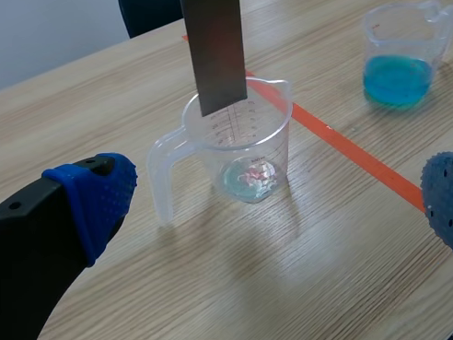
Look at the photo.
true length of the blue-liquid cup: 0.115 m
the blue-liquid cup depth estimate: 0.371 m
the blue-liquid cup breadth: 0.078 m
